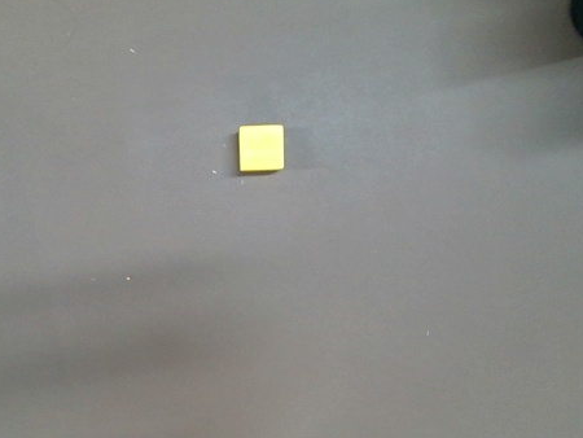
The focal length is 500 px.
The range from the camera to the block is 57.5 cm.
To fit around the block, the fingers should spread 5.3 cm.
